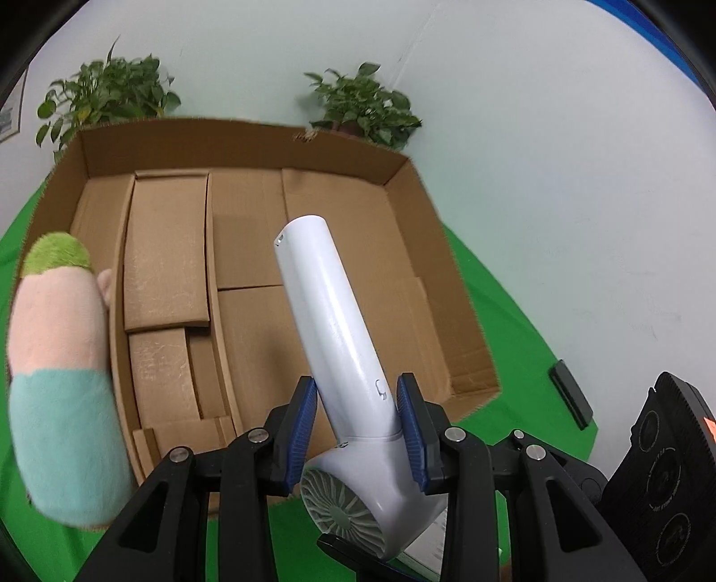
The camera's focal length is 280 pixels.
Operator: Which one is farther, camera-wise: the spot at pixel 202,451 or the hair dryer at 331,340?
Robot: The spot at pixel 202,451
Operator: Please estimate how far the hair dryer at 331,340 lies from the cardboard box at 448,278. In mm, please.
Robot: 262 millimetres
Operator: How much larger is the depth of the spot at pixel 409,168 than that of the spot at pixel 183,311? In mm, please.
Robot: 194 millimetres
